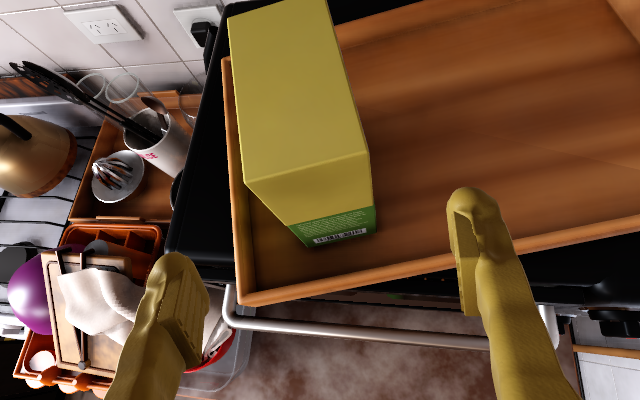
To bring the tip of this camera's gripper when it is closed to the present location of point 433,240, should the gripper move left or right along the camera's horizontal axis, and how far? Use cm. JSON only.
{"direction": "right", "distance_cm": 9.1}

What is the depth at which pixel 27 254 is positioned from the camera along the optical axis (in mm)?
725

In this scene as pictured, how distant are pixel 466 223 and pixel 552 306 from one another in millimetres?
233

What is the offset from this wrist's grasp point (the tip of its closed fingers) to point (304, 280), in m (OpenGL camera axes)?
(-0.013, -0.046, -0.135)

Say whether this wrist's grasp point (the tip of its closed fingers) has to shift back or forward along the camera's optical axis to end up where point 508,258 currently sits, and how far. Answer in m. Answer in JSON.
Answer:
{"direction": "back", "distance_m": 0.046}

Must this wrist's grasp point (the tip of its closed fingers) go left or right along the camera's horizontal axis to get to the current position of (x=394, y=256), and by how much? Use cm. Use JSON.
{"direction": "right", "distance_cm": 6.0}

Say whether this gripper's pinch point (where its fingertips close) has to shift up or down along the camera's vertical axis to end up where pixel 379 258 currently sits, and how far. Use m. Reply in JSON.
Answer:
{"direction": "down", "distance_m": 0.027}

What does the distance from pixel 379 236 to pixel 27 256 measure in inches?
32.84

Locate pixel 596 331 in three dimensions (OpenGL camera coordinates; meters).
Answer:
(0.884, -0.421, -1.049)

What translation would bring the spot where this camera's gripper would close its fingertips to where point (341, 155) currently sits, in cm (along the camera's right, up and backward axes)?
(1.0, 4.0, -1.1)

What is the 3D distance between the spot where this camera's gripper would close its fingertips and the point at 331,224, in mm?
96

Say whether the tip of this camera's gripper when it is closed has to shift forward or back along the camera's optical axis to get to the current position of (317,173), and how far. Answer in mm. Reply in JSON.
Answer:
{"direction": "forward", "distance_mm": 19}

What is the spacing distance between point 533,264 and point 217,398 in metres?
0.52

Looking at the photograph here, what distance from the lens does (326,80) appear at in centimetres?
16.2

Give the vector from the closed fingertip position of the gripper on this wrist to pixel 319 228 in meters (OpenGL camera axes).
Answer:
(0.000, 0.000, -0.100)

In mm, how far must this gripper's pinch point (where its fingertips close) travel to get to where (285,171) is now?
39

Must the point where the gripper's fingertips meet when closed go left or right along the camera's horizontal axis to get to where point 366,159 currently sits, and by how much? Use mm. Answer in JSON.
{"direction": "right", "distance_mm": 21}

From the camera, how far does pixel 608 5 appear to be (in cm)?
30.9

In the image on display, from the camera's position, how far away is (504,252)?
0.301ft

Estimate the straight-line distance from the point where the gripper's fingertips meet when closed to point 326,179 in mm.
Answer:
40
